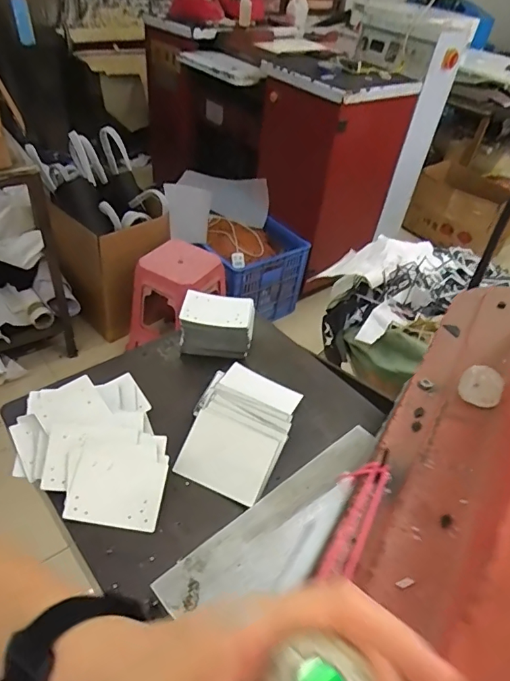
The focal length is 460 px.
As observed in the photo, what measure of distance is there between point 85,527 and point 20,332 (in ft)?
5.064

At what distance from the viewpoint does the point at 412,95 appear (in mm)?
2028

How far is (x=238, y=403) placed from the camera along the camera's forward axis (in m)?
0.581

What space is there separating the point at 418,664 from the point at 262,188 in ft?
7.611

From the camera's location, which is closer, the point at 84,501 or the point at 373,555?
the point at 373,555

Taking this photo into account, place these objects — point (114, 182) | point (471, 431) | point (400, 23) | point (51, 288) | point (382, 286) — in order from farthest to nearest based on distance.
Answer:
point (400, 23), point (114, 182), point (51, 288), point (382, 286), point (471, 431)

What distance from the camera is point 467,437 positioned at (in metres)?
0.464

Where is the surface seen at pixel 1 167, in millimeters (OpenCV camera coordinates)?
(-747, -506, 1363)

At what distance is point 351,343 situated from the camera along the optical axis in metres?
1.252

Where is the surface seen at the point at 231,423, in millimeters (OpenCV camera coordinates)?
(-29, 104, 567)

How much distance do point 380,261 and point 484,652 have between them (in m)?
1.121

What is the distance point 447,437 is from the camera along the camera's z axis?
1.507 ft

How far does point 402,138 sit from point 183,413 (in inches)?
81.76

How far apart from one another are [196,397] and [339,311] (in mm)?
833

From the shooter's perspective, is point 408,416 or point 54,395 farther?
point 54,395

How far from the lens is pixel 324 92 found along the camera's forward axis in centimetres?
190.4

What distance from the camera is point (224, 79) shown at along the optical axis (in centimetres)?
232.0

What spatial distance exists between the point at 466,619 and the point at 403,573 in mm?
115

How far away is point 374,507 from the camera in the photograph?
0.396 meters

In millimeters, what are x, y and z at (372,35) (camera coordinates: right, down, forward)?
(561, -1453, 2305)

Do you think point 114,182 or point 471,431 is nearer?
point 471,431

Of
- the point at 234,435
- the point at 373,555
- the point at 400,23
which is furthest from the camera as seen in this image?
the point at 400,23

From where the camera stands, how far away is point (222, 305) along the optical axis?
2.287ft
